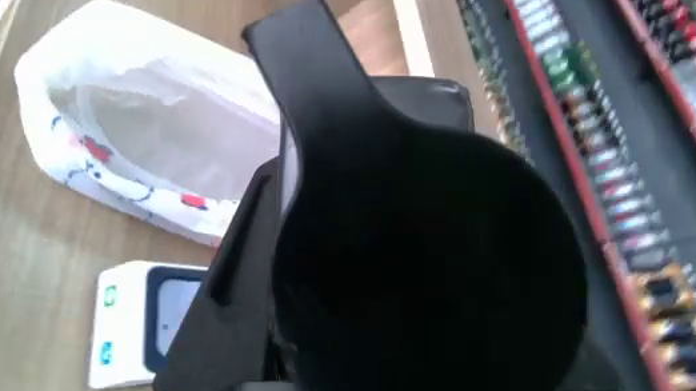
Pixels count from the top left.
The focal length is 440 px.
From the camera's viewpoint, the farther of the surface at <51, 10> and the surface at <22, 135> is the surface at <51, 10>.
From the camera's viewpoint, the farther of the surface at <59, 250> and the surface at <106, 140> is the surface at <106, 140>.
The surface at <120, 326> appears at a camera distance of 32 centimeters.
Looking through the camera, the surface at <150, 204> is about 36 centimeters away.
